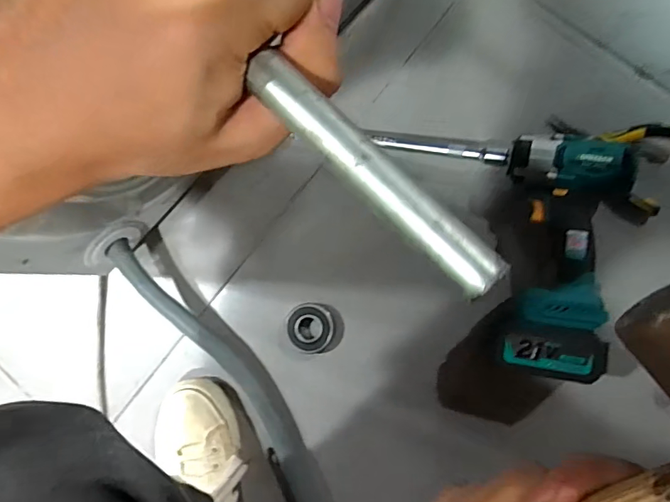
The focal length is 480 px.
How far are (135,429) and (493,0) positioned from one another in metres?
0.702

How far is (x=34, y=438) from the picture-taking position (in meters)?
0.233

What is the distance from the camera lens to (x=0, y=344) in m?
0.670

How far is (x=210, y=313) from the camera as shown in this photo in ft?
2.026

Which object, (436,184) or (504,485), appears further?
(436,184)

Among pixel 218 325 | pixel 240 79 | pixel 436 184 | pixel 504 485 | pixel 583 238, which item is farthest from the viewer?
pixel 218 325

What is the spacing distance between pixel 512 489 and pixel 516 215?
1.354 feet

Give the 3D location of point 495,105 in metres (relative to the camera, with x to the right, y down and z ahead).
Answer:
(0.196, -0.178, 0.570)

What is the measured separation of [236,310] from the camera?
618mm

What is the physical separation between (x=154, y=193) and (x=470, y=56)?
1.319 ft

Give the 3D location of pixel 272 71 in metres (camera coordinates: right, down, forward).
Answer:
(-0.017, -0.049, 0.131)

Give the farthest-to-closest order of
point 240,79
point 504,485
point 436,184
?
1. point 436,184
2. point 504,485
3. point 240,79

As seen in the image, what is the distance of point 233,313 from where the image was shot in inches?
24.31

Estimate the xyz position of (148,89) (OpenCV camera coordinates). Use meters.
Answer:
(-0.047, -0.041, 0.125)

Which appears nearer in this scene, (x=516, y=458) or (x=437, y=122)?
(x=516, y=458)

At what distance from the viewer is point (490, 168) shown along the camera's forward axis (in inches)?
21.27

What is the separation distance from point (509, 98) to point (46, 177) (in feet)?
1.755

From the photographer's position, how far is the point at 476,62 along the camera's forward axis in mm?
577

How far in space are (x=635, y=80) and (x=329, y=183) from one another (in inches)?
14.51

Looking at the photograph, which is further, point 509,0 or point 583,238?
point 509,0

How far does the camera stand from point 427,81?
1.927 feet

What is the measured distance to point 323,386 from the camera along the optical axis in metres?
0.589

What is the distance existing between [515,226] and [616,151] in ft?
0.413
